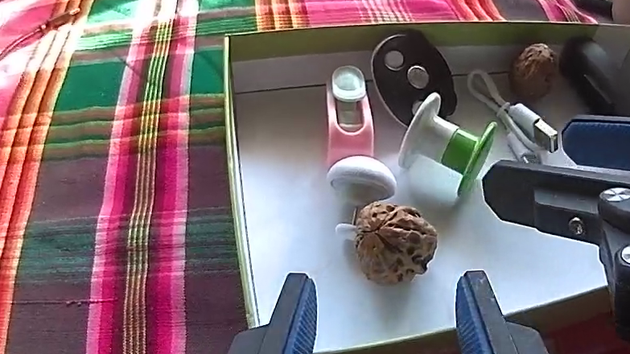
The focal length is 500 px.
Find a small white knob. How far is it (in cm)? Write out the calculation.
Position in the image: (360, 177)
Edges: (331, 187), (391, 171)
Apparent size = sqrt((391 - 331)**2 + (187 - 171)**2) = 62 px
Actual size ~ 2.3 cm
Distance from the camera = focal length * actual size / apparent size = 500 * 2.3 / 62 = 18.5 cm
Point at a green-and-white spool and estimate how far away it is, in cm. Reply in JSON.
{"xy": [449, 153], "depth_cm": 19.5}
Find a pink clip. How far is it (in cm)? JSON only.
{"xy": [348, 113], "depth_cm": 20.6}
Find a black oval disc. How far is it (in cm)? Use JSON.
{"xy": [413, 80], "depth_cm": 21.4}
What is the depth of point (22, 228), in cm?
16.7
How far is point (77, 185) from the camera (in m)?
0.186
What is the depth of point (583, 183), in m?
0.119
